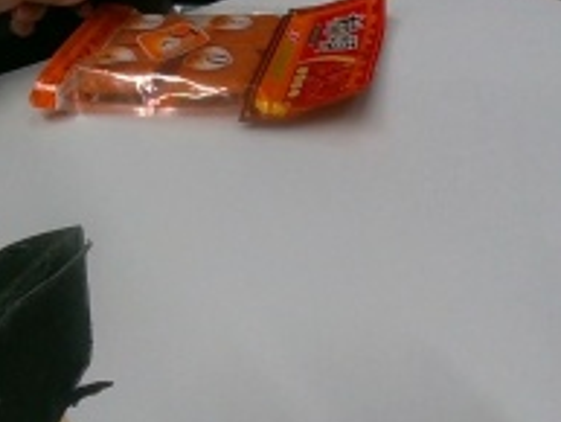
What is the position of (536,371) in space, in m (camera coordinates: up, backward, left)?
(-0.070, -0.276, -0.112)

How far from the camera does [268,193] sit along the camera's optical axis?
0.389 m

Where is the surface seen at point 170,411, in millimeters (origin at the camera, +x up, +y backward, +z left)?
(-89, -277, 49)

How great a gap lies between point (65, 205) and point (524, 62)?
0.345m

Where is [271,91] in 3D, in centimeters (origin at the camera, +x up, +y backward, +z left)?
(8.5, -45.7, 0.6)

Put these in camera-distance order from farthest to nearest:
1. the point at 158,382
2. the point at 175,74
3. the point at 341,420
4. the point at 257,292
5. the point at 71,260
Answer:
the point at 175,74
the point at 257,292
the point at 158,382
the point at 341,420
the point at 71,260

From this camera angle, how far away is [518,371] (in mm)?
277

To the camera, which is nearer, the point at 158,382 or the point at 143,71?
the point at 158,382

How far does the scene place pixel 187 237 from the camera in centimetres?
36.5

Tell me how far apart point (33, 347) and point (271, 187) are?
32.2 cm

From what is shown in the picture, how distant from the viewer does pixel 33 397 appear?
74 millimetres

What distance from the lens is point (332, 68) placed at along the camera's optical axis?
0.474 meters

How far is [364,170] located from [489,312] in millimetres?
129

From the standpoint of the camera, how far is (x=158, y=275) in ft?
1.129

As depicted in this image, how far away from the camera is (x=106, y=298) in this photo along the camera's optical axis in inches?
13.20

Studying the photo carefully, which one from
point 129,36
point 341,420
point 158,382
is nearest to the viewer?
point 341,420

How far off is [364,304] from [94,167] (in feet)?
0.713

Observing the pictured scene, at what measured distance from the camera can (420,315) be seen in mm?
306

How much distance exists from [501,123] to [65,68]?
32.9 centimetres

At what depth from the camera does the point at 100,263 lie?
355 millimetres

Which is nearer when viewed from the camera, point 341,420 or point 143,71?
point 341,420

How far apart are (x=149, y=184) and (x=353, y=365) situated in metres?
0.190

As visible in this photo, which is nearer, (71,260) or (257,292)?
(71,260)
